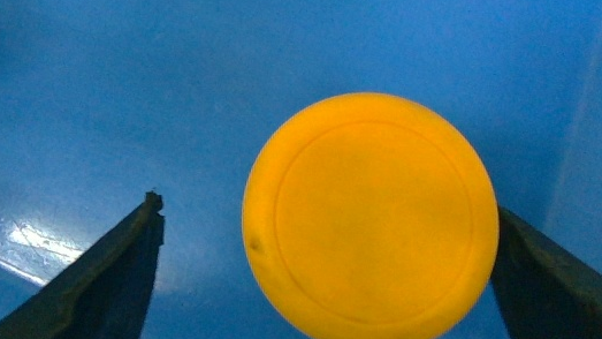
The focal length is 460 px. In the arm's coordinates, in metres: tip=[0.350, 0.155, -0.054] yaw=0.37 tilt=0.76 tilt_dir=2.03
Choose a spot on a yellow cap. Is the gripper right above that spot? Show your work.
Yellow cap: pixel (371, 221)
Spot straight below the gripper: (319, 218)
Error right in the picture ≈ 0.008 m
Error up in the picture ≈ -0.001 m
Picture right, in the arm's axes = (cos(yaw), sin(yaw)) = (cos(0.37), sin(0.37)) = (0.932, 0.362)
Picture up, in the arm's axes = (-sin(yaw), cos(yaw)) = (-0.362, 0.932)
Move = error right × picture right + error up × picture up = 0.008 × (0.932, 0.362) + (-0.001) × (-0.362, 0.932) = (0.008, 0.002) m
New position = tip + move = (0.350, 0.155) + (0.008, 0.002) = (0.358, 0.157) m
Length of the move = √(0.008² + 0.002²) = 0.008 m
Lined up (within 0.02 m)? 0.008 < 0.02, so yes
